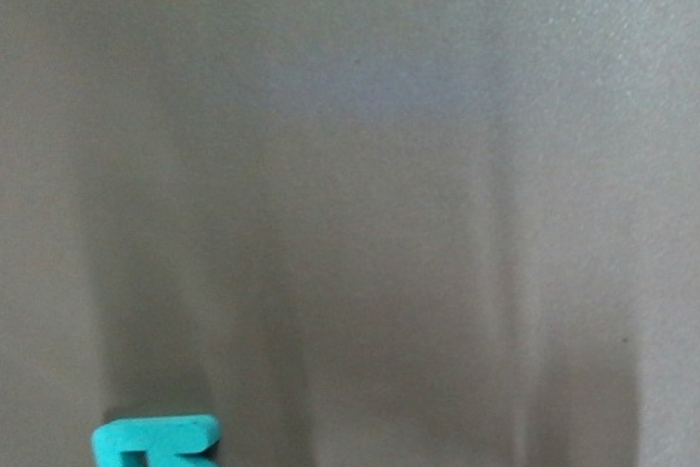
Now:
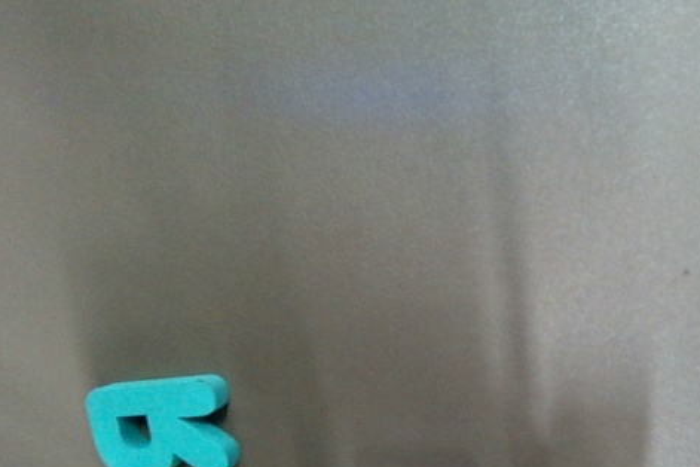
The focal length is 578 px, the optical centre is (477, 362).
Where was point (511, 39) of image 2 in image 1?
[473, 133]
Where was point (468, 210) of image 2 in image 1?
[434, 277]
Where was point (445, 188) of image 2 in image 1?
[413, 258]
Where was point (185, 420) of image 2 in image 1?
[180, 456]
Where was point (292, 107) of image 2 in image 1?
[280, 185]
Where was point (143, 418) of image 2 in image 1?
[143, 453]
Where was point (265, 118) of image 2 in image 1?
[256, 193]
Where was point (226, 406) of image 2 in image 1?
[218, 443]
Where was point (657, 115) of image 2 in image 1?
[598, 201]
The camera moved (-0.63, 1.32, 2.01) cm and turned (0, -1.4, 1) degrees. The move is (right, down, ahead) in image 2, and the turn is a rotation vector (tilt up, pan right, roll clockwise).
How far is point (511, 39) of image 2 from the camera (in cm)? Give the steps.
In image 1: (473, 133)
Lens distortion: small
Corrected for the turn = (473, 133) rotated by (0, 1.4, -1) degrees = (483, 133)
Parallax in y = 133 - 39 = 94 px
Pixels from centre = 133 - 362 = -229 px
Depth = (focal length * move down - pixels from centre * move ahead) / parallax = (578 * 1.32 - (-229) * 2.01) / 94 = (762.96 - (-460.29)) / 94 = 1223.25 / 94 = 13.0 cm
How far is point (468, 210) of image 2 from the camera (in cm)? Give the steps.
In image 1: (434, 277)
Lens distortion: small
Corrected for the turn = (434, 277) rotated by (0, 1.4, -1) degrees = (447, 278)
Parallax in y = 278 - 210 = 68 px
Pixels from centre = 278 - 362 = -84 px
Depth = (focal length * move down - pixels from centre * move ahead) / parallax = (578 * 1.32 - (-84) * 2.01) / 68 = (762.96 - (-168.84)) / 68 = 931.8 / 68 = 13.7 cm
